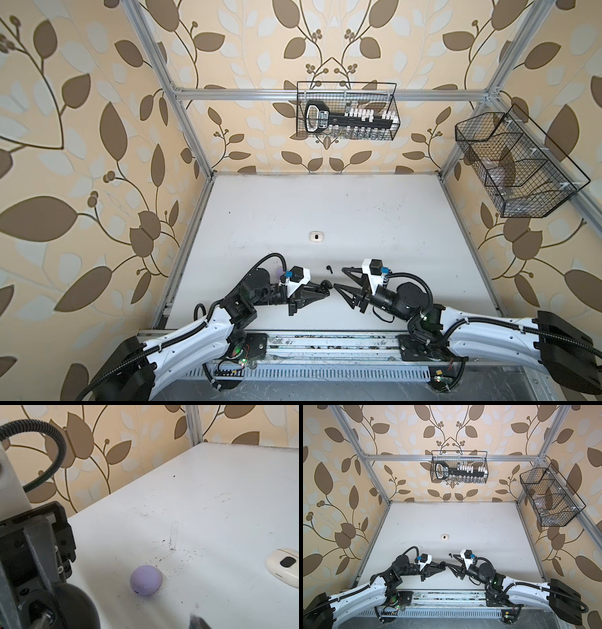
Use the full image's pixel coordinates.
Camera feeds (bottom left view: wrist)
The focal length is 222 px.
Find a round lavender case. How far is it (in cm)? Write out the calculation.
Location: (145, 581)
Edges: (136, 593), (155, 567)
Span in pixels = √((155 − 136)² + (593 − 567)²) = 32 px
True span ≈ 4.9 cm
Distance from the camera = focal length × true span ÷ span in pixels = 222 × 4.9 ÷ 32 = 34.0 cm
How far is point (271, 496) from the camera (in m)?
0.44
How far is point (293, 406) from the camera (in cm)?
56.5
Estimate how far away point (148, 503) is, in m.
0.58
